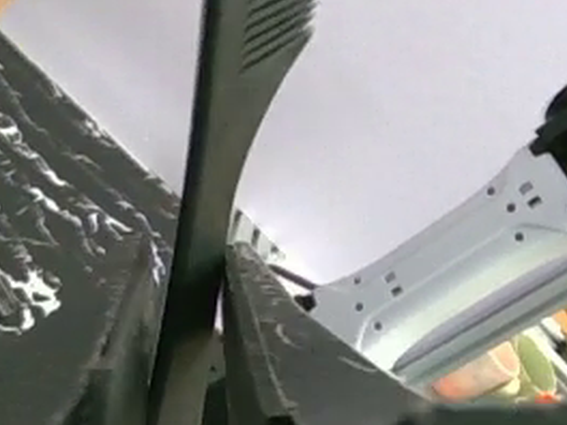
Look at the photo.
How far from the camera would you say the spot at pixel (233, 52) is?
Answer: 112 millimetres
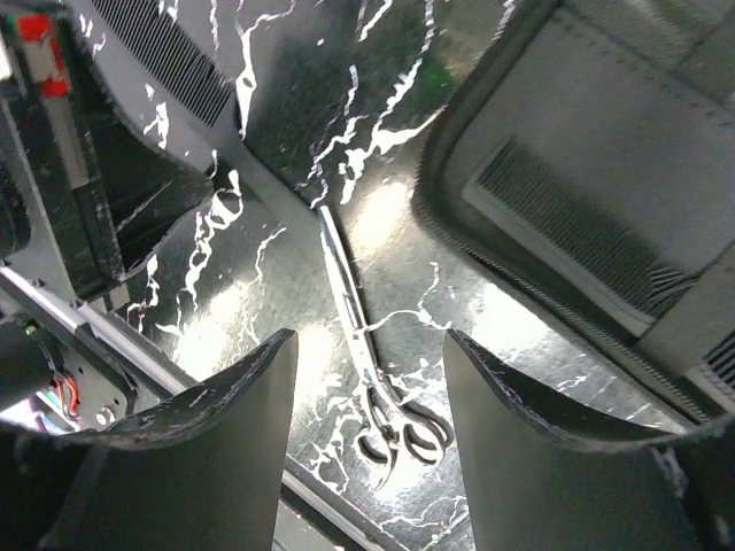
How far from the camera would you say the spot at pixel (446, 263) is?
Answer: 201 millimetres
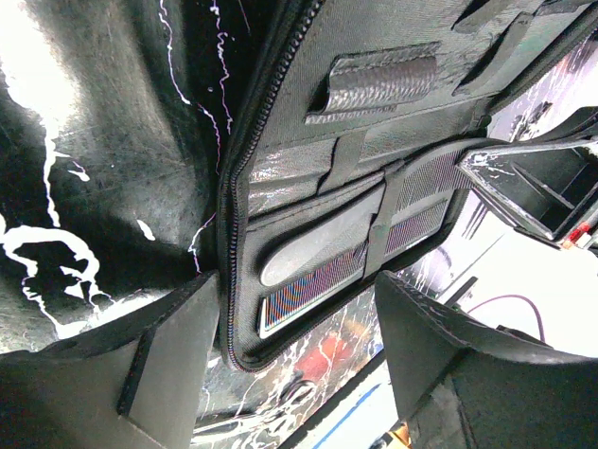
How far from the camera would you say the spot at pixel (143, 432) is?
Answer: 78 millimetres
